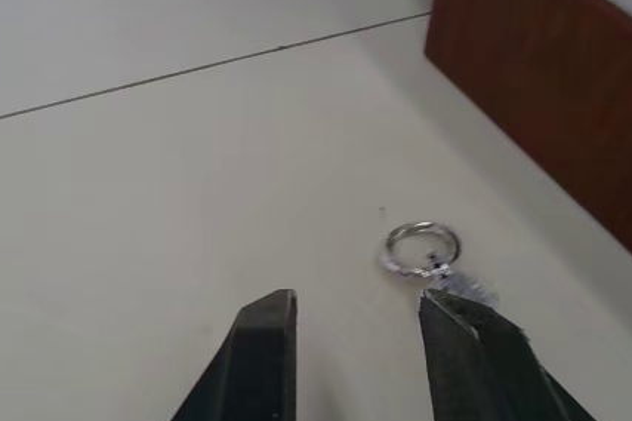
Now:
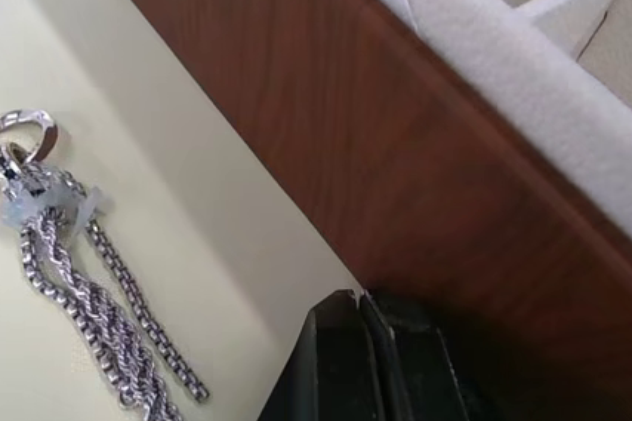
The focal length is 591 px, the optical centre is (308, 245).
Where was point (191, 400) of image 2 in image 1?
out of view
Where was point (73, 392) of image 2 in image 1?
out of view
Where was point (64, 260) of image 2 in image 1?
hidden
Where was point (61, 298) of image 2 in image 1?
hidden
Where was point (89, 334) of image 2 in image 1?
hidden
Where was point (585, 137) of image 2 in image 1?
out of view
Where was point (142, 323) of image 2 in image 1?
hidden
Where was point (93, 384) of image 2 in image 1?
out of view
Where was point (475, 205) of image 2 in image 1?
out of view
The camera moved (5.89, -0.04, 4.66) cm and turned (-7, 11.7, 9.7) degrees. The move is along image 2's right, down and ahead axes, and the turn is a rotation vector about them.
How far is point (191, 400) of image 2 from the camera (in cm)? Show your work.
Same point in image 1: out of view, so can't triangulate
Depth by eye ≈ 9.4 cm
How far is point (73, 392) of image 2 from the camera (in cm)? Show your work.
Same point in image 1: out of view, so can't triangulate
Depth by eye ≈ 9.2 cm
